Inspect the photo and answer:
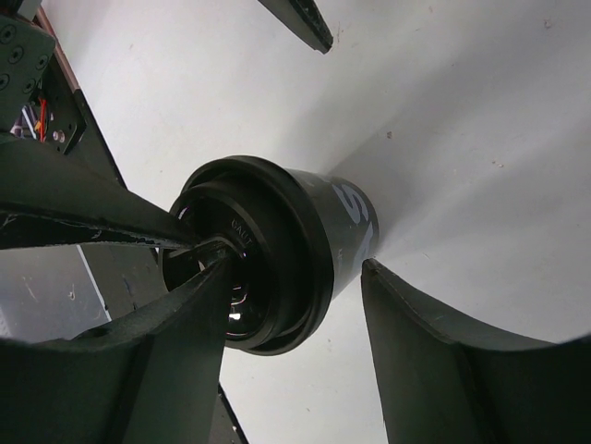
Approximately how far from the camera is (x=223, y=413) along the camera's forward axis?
332mm

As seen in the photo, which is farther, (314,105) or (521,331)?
(314,105)

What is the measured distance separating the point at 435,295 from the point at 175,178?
0.23 metres

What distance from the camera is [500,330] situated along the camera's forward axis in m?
0.08

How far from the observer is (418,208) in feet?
0.68

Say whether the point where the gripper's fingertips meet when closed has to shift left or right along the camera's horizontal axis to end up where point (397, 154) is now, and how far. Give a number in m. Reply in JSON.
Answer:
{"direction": "right", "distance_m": 0.058}

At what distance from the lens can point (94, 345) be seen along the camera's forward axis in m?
0.06

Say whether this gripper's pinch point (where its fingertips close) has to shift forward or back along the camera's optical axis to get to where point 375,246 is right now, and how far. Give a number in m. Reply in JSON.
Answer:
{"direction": "forward", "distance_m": 0.067}

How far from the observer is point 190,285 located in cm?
11.1

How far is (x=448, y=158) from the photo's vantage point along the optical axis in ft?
0.64

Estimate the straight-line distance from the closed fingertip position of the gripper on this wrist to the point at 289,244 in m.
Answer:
0.02

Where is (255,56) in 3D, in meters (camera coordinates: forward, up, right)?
(0.256, 0.119, -0.032)

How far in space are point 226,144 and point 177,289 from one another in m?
0.20

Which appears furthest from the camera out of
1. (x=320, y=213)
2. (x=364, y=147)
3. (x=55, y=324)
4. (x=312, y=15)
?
(x=55, y=324)

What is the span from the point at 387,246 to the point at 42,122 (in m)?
0.44

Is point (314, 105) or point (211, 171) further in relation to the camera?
point (314, 105)

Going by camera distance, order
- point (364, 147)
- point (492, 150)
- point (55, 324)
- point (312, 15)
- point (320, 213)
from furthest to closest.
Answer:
point (55, 324) > point (364, 147) > point (492, 150) > point (320, 213) > point (312, 15)

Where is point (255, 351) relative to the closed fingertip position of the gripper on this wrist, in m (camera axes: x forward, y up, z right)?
(0.008, -0.038, -0.018)

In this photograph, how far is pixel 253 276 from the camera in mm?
137

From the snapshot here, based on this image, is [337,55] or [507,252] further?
[337,55]

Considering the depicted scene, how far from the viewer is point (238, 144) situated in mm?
276

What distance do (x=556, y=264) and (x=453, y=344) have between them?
14.9cm

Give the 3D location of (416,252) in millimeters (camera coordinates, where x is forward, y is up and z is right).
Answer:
(213, -17, 69)

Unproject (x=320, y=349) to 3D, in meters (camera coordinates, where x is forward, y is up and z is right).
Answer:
(0.262, -0.090, 0.015)

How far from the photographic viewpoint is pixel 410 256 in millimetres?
215

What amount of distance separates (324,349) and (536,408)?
0.23 m

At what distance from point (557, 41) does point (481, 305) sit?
0.13 m
